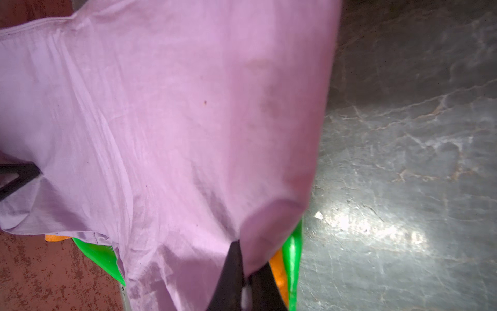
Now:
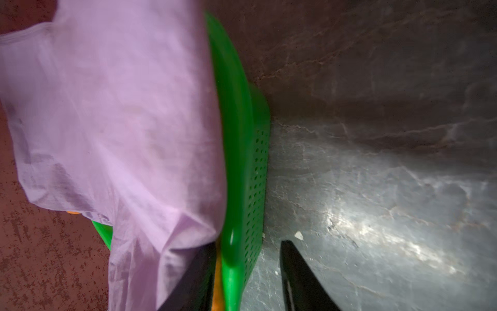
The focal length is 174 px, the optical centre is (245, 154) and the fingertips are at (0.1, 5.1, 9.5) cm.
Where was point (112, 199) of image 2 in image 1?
[120, 211]
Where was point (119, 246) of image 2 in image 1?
[140, 258]
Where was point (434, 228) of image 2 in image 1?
[437, 181]
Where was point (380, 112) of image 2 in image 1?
[386, 92]
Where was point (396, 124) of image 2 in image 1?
[399, 100]
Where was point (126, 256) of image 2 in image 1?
[151, 267]
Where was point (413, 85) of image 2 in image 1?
[410, 68]
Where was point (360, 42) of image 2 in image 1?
[364, 36]
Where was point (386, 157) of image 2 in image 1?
[393, 129]
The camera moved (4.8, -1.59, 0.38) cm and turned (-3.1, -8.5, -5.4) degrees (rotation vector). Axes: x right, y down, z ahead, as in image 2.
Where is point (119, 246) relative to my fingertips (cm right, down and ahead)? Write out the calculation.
In image 1: (140, 258)
Lens distortion: small
Corrected for the turn = (140, 258) rotated by (3.1, 8.5, 5.4) degrees = (167, 230)
Parallax in x = 167 − 119 = 48 px
Pixels from centre = 167 − 245 = -78 px
Depth = (focal length × move right − pixels from centre × move ahead) / parallax = (174 × 4.8 − (-78) × 0.38) / 48 = (835.2 − (-29.64)) / 48 = 864.84 / 48 = 18.0 cm
Right of the camera ≈ -13.0 cm
Down from the camera ≈ 8.9 cm
Offset = (right, down, depth) − fingertips = (-13.0, 8.9, 18.0) − (0.1, 5.1, 9.5) = (-13.1, 3.8, 8.5) cm
Would the fingertips close on that exact spot? no
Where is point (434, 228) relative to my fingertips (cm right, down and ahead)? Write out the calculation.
In image 1: (437, 181)
Lens distortion: small
Corrected for the turn = (437, 181) rotated by (3.1, 8.5, 5.4) degrees = (499, 199)
Parallax in x = 499 − 434 = 65 px
Pixels from centre = 499 − 245 = 254 px
Depth = (focal length × move right − pixels from centre × move ahead) / parallax = (174 × 4.8 − 254 × 0.38) / 65 = (835.2 − 96.52) / 65 = 738.68 / 65 = 11.4 cm
Right of the camera ≈ 12.4 cm
Down from the camera ≈ 4.5 cm
Offset = (right, down, depth) − fingertips = (12.4, 4.5, 11.4) − (0.1, 5.1, 9.5) = (12.3, -0.6, 1.9) cm
Would the fingertips close on that exact spot? no
